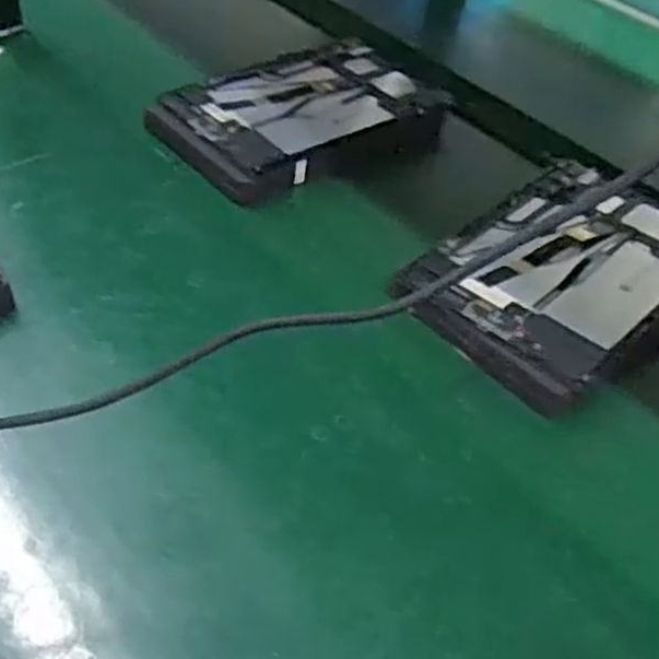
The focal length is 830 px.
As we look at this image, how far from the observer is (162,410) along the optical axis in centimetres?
51.1

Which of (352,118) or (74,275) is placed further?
(352,118)

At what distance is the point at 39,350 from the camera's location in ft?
1.77

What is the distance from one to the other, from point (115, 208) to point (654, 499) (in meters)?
0.45

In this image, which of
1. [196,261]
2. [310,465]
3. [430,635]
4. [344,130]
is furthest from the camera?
[344,130]

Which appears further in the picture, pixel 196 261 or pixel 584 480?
pixel 196 261

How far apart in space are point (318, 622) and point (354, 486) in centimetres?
9.5

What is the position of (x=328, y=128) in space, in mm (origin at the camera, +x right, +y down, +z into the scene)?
(-3, -178, 765)

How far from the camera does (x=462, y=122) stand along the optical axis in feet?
2.91

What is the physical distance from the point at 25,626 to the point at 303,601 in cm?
14.6

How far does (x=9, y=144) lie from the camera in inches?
28.67

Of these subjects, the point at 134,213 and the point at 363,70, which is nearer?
the point at 134,213

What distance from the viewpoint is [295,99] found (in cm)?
79.5

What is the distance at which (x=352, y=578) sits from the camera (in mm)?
460

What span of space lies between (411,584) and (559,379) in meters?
0.18

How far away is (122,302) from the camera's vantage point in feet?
1.96

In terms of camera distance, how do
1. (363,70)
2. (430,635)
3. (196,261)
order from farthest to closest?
1. (363,70)
2. (196,261)
3. (430,635)

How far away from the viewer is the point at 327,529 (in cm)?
47.9

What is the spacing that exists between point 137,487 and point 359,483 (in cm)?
13.4

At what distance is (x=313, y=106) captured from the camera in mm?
787

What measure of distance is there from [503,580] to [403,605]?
0.202 feet

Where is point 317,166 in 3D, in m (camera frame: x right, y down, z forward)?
(-0.012, -0.142, 0.752)

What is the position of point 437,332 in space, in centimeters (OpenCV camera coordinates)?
(7.6, 0.3, 61.4)
